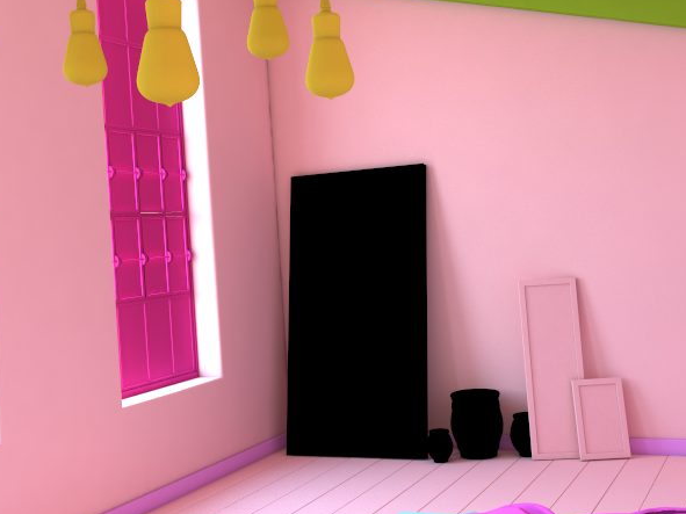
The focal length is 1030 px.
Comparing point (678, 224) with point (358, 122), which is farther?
point (358, 122)

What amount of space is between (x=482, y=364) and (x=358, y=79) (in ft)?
8.01

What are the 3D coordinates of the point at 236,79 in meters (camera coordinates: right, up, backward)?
(-0.84, 1.39, -7.99)

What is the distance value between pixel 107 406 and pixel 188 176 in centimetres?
202

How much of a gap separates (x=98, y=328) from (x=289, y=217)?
101 inches

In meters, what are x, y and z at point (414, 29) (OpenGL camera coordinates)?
(0.56, 1.77, -7.96)

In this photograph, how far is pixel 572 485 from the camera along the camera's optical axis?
6.67 m

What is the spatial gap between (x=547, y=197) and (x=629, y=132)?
74cm

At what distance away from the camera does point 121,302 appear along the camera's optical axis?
6.86 m

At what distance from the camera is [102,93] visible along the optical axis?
678cm

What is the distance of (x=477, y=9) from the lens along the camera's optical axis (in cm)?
775

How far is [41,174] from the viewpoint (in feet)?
19.2

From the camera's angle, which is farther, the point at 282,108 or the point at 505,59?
the point at 282,108

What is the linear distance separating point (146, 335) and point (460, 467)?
2.39 meters

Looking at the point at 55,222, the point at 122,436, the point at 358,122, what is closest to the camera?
the point at 55,222

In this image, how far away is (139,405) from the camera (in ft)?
21.8

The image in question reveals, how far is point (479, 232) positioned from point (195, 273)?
7.10ft

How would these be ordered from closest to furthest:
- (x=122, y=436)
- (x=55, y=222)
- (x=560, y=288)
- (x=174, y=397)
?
1. (x=55, y=222)
2. (x=122, y=436)
3. (x=174, y=397)
4. (x=560, y=288)

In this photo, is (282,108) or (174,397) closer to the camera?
(174,397)

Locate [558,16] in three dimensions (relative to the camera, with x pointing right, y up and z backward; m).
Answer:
(1.58, 1.76, -7.51)

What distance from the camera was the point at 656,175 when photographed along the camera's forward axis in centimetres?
729

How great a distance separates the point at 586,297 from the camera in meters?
7.53

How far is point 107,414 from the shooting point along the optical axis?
20.8 ft
